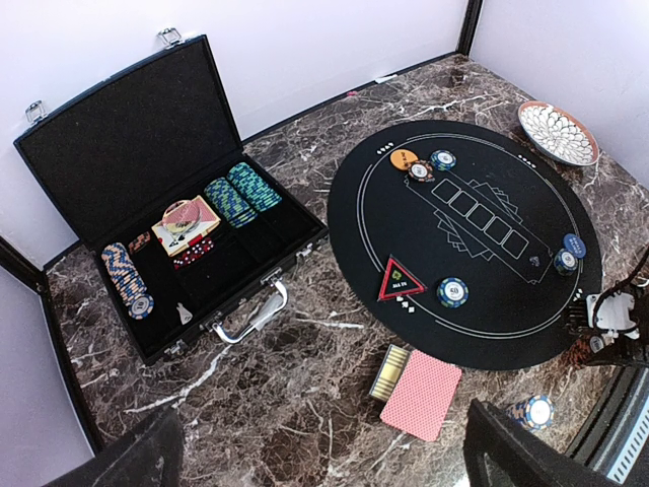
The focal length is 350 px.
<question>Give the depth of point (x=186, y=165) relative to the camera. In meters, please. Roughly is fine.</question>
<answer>0.50 meters</answer>
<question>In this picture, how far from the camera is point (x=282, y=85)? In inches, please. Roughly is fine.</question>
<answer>24 inches</answer>
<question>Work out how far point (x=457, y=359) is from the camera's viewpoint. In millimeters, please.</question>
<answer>394 millimeters</answer>
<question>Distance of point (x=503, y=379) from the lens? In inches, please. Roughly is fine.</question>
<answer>15 inches</answer>
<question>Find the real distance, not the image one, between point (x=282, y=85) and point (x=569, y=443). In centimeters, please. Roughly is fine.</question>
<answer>73 centimeters</answer>
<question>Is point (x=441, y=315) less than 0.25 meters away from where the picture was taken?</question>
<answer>no</answer>
